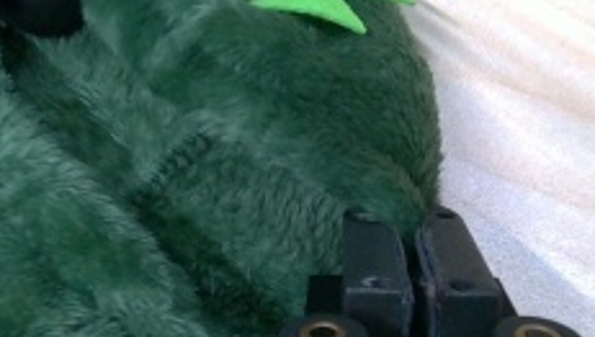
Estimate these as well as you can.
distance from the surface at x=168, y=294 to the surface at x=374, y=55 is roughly 0.05 m
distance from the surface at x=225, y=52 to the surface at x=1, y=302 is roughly 0.05 m
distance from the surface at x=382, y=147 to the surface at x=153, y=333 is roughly 0.05 m
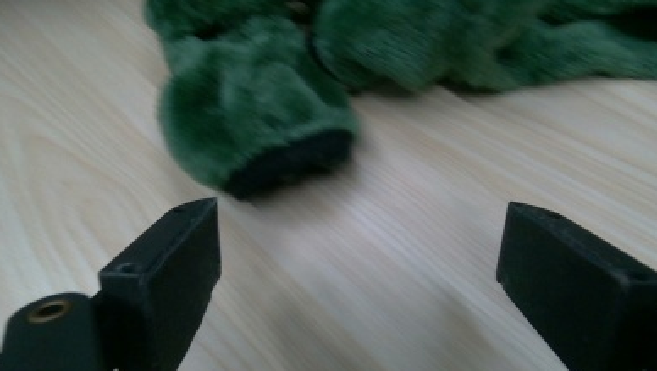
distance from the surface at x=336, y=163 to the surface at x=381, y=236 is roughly 0.03 m
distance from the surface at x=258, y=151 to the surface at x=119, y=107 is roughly 0.09 m
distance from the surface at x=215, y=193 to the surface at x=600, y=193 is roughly 0.14 m
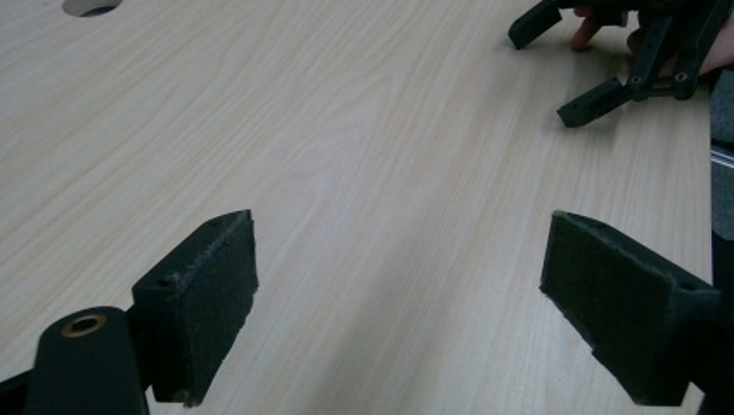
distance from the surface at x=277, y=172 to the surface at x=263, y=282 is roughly 0.08 m
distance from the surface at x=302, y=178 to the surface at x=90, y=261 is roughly 0.13 m
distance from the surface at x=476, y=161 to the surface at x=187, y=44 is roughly 0.25 m
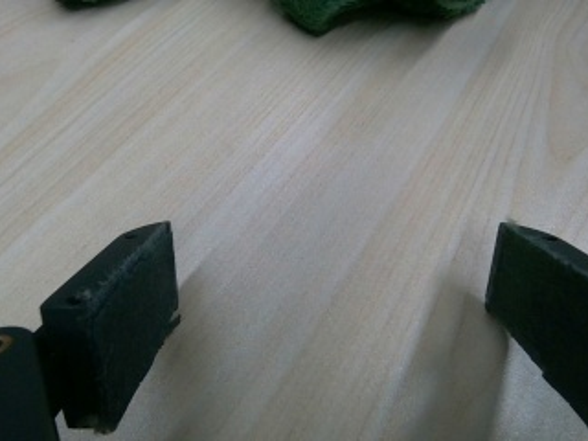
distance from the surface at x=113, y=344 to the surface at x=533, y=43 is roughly 0.17 m
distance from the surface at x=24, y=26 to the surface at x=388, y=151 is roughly 0.15 m
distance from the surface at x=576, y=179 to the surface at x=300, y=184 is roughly 0.08 m
